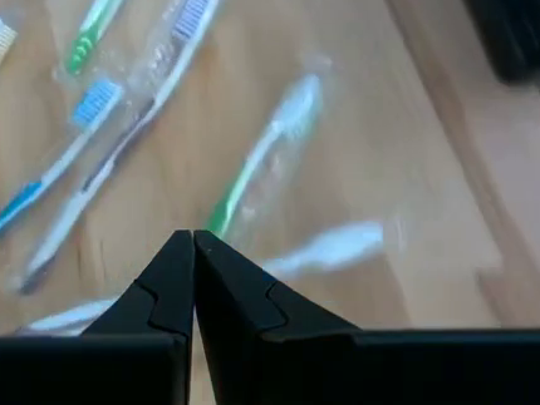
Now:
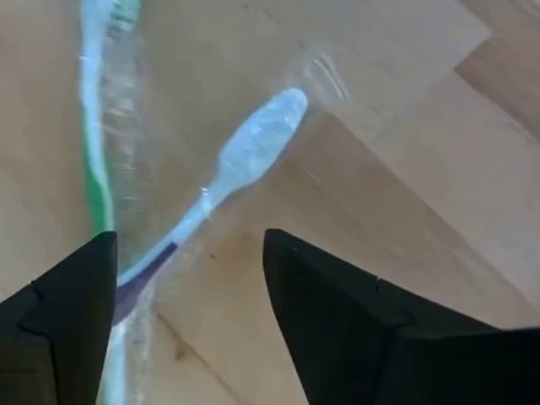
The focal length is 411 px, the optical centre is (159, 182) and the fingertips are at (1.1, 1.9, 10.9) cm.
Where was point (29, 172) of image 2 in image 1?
[178, 182]
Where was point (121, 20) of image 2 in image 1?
[295, 136]
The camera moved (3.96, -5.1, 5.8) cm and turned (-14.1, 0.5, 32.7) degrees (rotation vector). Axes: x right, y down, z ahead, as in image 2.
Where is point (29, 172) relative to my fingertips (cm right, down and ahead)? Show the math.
Same point in image 1: (178, 182)
Lens distortion: small
With the camera's turn undone = (178, 182) rotated by (14.1, -0.5, -32.7) degrees = (143, 75)
Parallax in x = 143 - 29 = 114 px
Pixels from centre = 143 - 159 = -16 px
Depth = (focal length · move right - pixels from centre · move ahead) / parallax = (411 · 3.96 - (-16) · 5.8) / 114 = (1627.56 - (-92.8)) / 114 = 1720.36 / 114 = 15.1 cm
Right of the camera = (x - centre x) · depth / focal length = (29 - 159) · 15.1 / 411 = -4.8 cm
Down from the camera = (y - centre y) · depth / focal length = (172 - 182) · 15.1 / 411 = -0.4 cm
Offset = (right, down, depth) - fingertips = (-4.8, -0.4, 15.1) - (1.1, 1.9, 10.9) = (-5.9, -2.3, 4.2) cm
Between the fingers? no
